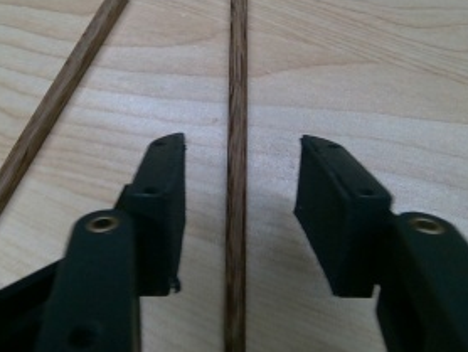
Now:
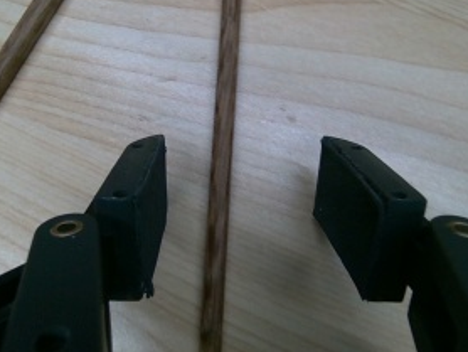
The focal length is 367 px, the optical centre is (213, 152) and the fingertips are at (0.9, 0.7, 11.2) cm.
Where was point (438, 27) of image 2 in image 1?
[433, 82]
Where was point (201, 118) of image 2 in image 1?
[215, 179]
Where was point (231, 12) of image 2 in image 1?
[238, 78]
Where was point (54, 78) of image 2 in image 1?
[77, 145]
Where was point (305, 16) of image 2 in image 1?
[308, 77]
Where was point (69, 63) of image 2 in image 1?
[91, 131]
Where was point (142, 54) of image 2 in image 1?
[158, 120]
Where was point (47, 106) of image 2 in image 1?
[71, 173]
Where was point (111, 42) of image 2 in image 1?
[129, 110]
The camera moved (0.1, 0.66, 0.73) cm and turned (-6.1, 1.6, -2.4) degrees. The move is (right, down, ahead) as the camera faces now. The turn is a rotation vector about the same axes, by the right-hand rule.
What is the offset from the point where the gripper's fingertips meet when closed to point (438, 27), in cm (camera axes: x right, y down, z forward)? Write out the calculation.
Same point in image 1: (433, 82)
Lens distortion: small
Corrected for the turn = (433, 82) rotated by (6.1, -1.6, 2.4) degrees = (428, 51)
Parallax in y = 51 - 27 = 24 px
Pixels from centre = 51 - 152 = -101 px
Depth = (focal length * move down - pixels from centre * move ahead) / parallax = (367 * 0.66 - (-101) * 0.73) / 24 = (242.22 - (-73.73)) / 24 = 315.95 / 24 = 13.2 cm
Right of the camera = (x - centre x) * depth / focal length = (438 - 213) * 13.2 / 367 = 8.1 cm
Down from the camera = (y - centre y) * depth / focal length = (27 - 152) * 13.2 / 367 = -4.5 cm
From the fingertips = (right, down, depth) - fingertips = (8.1, -4.5, 13.2) - (0.9, 0.7, 11.2) = (7.2, -5.2, 2.0) cm
Between the fingers? no
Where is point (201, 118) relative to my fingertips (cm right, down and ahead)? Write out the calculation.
Same point in image 1: (215, 179)
Lens distortion: small
Corrected for the turn = (215, 179) rotated by (6.1, -1.6, 2.4) degrees = (204, 140)
Parallax in y = 140 - 118 = 22 px
Pixels from centre = 140 - 152 = -12 px
Depth = (focal length * move down - pixels from centre * move ahead) / parallax = (367 * 0.66 - (-12) * 0.73) / 22 = (242.22 - (-8.76)) / 22 = 250.98 / 22 = 11.4 cm
Right of the camera = (x - centre x) * depth / focal length = (201 - 213) * 11.4 / 367 = -0.4 cm
Down from the camera = (y - centre y) * depth / focal length = (118 - 152) * 11.4 / 367 = -1.1 cm
From the fingertips = (right, down, depth) - fingertips = (-0.4, -1.1, 11.4) - (0.9, 0.7, 11.2) = (-1.3, -1.8, 0.2) cm
Between the fingers? maybe
